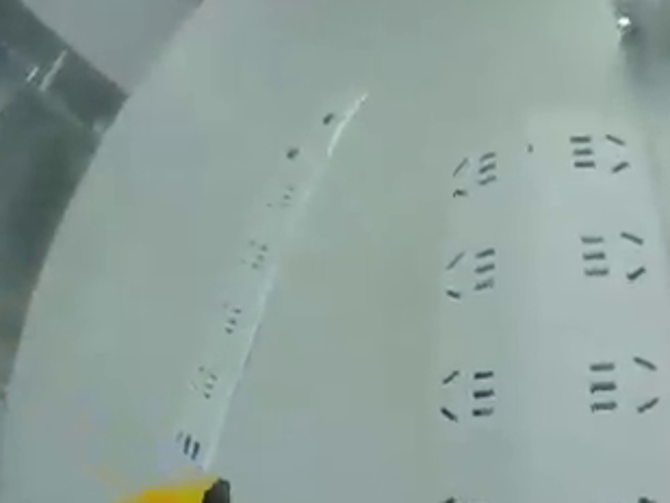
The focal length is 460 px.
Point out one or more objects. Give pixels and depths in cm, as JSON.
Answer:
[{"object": "wide white power strip", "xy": [553, 378], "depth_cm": 12.5}]

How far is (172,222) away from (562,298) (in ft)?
0.935

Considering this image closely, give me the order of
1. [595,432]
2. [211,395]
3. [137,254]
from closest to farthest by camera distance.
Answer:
[595,432] → [211,395] → [137,254]

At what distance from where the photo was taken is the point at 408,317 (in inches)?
7.63

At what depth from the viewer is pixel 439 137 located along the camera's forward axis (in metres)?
0.228

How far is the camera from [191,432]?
0.241 m

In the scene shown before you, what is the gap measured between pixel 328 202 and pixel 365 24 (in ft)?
0.517

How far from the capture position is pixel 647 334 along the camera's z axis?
113 mm

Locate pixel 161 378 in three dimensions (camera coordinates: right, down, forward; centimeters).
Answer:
(-11.5, 7.7, 27.3)

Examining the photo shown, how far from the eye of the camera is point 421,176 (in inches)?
8.72

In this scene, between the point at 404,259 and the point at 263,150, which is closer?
the point at 404,259

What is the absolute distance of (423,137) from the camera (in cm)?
23.3

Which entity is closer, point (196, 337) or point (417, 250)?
point (417, 250)

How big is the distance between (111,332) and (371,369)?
0.787 ft

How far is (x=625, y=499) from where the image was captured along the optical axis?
100mm

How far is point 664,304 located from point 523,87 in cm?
14.5

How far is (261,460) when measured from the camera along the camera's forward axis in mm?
208

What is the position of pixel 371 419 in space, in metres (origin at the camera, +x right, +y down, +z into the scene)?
(0.013, 0.070, 0.184)
